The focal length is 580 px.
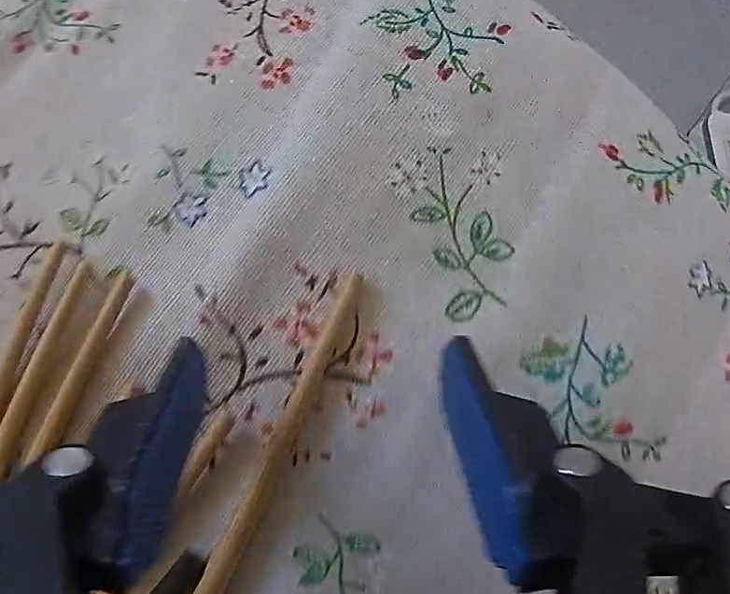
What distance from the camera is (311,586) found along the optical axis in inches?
5.29

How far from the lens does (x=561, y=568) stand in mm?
72

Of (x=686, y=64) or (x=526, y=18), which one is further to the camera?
(x=686, y=64)

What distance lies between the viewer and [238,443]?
139 millimetres

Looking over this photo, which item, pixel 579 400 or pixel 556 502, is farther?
pixel 579 400

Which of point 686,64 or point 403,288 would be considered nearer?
point 403,288

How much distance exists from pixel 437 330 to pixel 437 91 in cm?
6.4

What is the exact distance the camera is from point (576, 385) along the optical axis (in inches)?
5.59

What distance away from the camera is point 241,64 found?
148 millimetres

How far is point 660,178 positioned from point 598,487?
10.5cm

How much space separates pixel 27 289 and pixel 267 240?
70mm

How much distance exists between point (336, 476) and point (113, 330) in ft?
0.222

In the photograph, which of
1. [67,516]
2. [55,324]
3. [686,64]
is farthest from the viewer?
[686,64]

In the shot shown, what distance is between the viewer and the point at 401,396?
0.141m

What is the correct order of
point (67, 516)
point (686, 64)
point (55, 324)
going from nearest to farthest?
point (67, 516)
point (55, 324)
point (686, 64)

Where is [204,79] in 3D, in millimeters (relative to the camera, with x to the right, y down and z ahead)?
(-44, -60, 147)

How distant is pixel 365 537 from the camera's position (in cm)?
13.7

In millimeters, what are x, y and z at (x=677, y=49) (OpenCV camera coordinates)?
(295, -216, 440)

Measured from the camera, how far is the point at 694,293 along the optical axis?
0.145 metres

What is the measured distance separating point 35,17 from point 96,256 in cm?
8.6

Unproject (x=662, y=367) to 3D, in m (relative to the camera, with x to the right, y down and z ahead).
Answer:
(0.081, 0.022, 0.143)

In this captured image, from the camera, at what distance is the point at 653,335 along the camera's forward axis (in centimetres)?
14.3

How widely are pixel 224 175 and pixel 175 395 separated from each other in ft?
0.220
